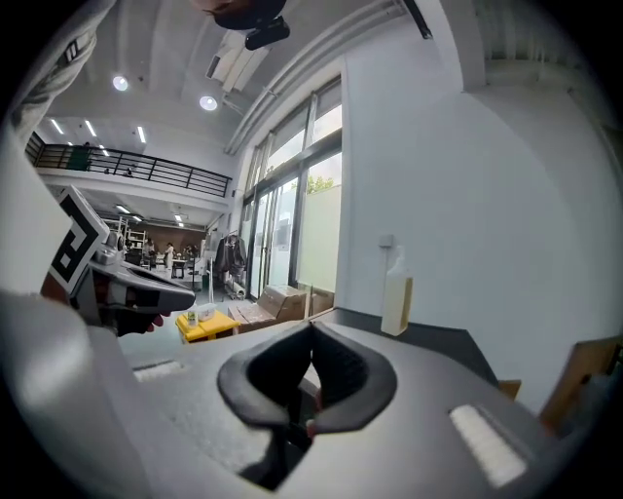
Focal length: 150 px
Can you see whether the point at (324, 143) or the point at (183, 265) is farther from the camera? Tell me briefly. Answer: The point at (183, 265) is further away.
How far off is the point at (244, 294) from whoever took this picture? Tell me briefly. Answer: Maybe 3.00 meters.
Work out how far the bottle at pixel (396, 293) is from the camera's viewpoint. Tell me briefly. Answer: 0.42 meters, roughly.
